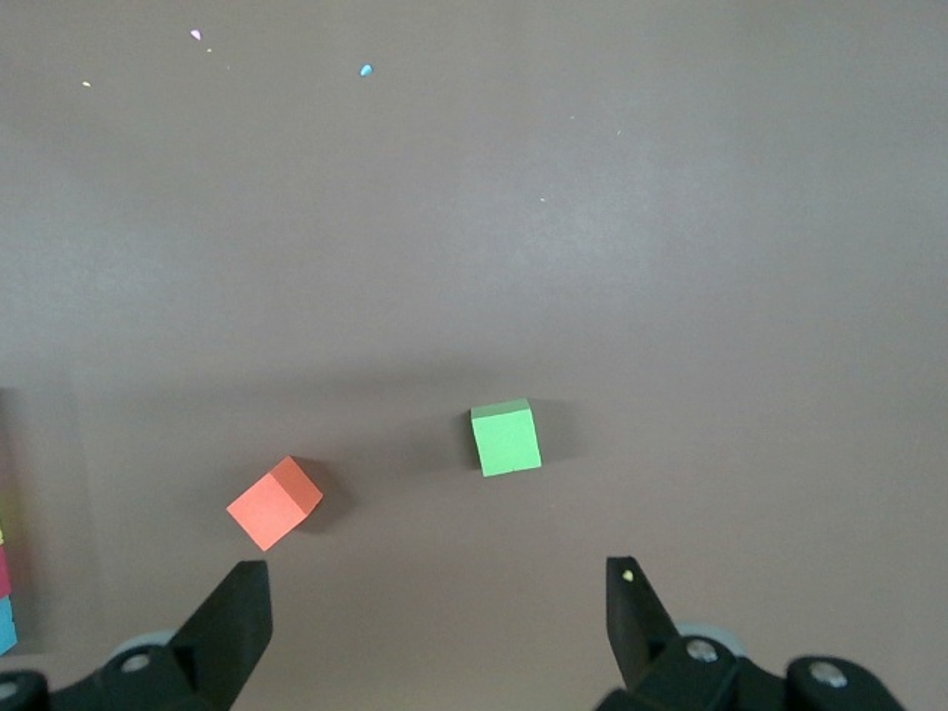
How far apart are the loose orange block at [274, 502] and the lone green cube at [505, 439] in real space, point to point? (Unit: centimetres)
24.1
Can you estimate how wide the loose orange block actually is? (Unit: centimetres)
8.1
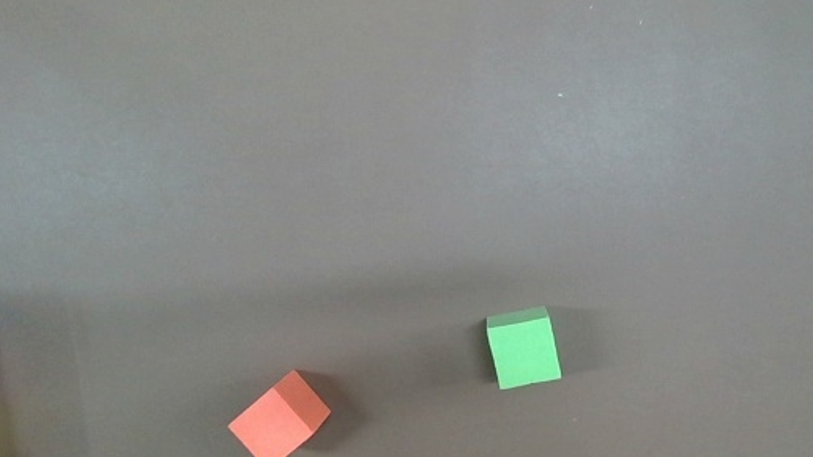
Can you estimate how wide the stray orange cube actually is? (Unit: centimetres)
5.8
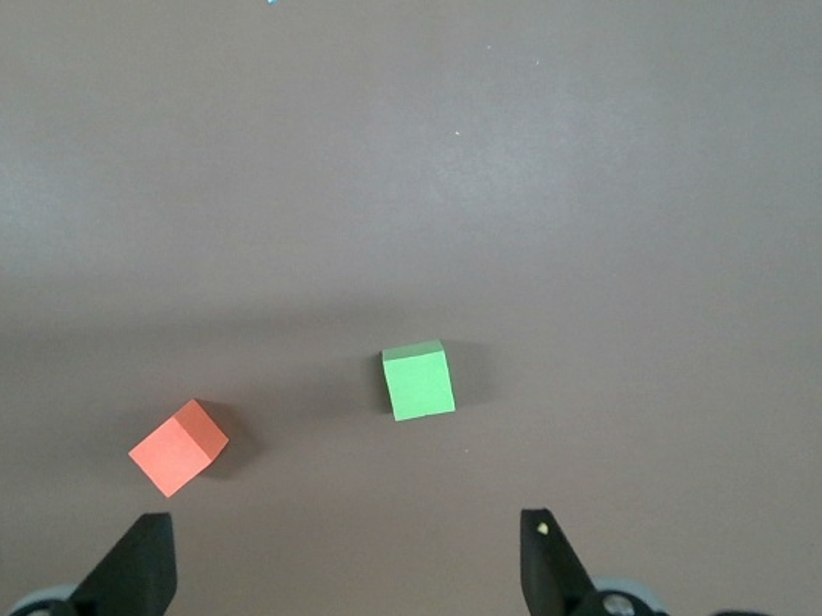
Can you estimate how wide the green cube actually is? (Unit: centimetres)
6.0
